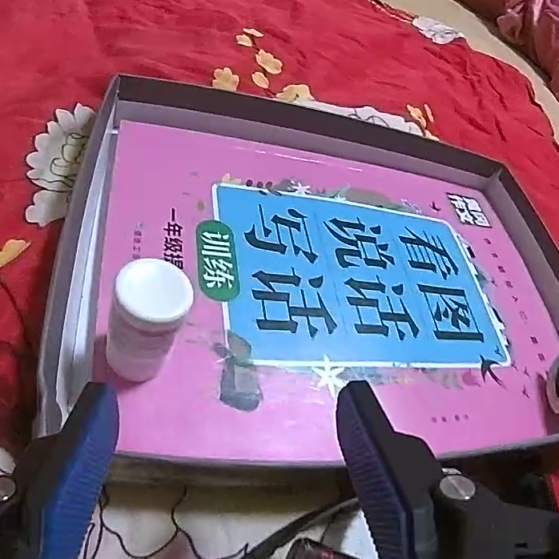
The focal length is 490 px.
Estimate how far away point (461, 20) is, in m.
0.78
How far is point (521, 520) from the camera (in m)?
0.07
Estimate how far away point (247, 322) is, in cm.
22.3
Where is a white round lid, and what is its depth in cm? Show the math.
Location: (154, 292)
Endpoints: (114, 291), (193, 291)
Apparent span = 193 − 114 = 79 px
Physical span ≈ 2.7 cm
Depth = focal length × physical span / apparent span = 490 × 2.7 / 79 = 16.7 cm
